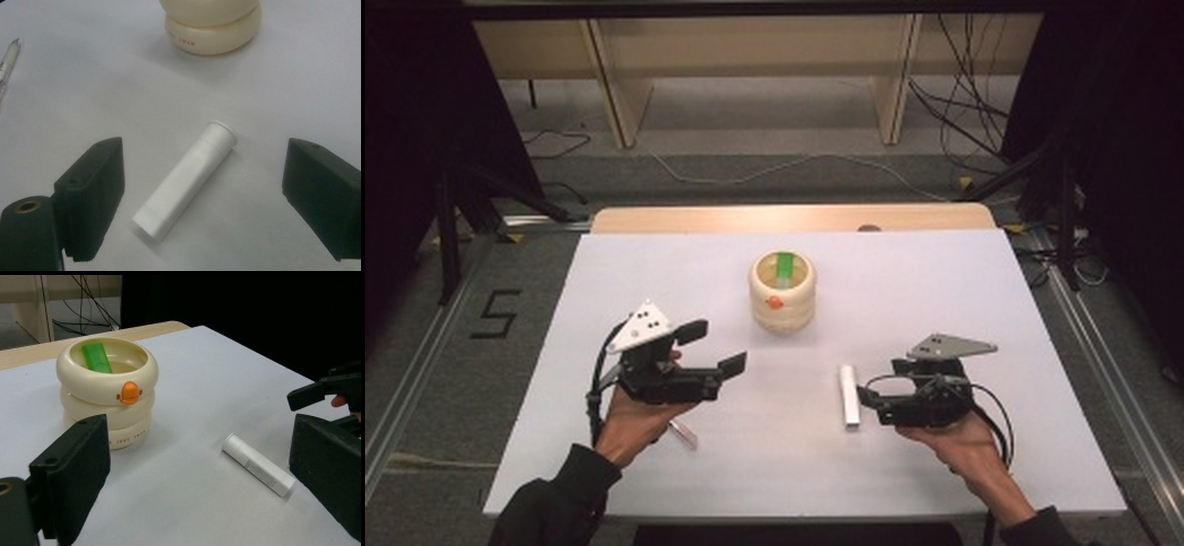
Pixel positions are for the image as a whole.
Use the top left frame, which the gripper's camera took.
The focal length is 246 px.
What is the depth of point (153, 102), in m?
0.231
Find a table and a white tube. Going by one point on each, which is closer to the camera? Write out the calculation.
Table: at (336, 85), depth: about 21.1 cm
White tube: at (185, 179), depth: about 15.9 cm
Compare the depths: 15.9 < 21.1
Closer to the camera: white tube
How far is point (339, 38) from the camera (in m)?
0.244
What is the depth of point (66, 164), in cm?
20.6
